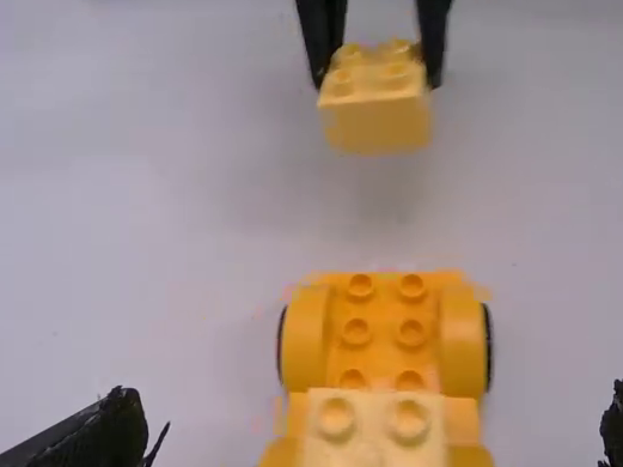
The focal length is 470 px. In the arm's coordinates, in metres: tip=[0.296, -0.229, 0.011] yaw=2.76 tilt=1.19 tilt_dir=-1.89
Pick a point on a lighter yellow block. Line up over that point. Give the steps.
Lighter yellow block: at (373, 465)
Going straight down, the gripper lands at: (377, 434)
Offset right in the picture: about -0.001 m
Offset up in the picture: about -0.006 m
Picture right, in the arm's axes = (cos(yaw), sin(yaw)) = (cos(2.76), sin(2.76)) = (-0.928, 0.372)
Picture up, in the arm's axes = (-sin(yaw), cos(yaw)) = (-0.372, -0.928)
Move = offset right * picture right + offset up * picture up = -0.001 * (-0.928, 0.372) + (-0.006) * (-0.372, -0.928) = (0.003, 0.005) m
Goal = tip + move = (0.296, -0.229) + (0.003, 0.005) = (0.299, -0.224) m
Distance to move = sqrt(0.003^2 + 0.005^2) = 0.006 m
Lined up to begin with (within 0.02 m)? 0.006 < 0.02, so yes
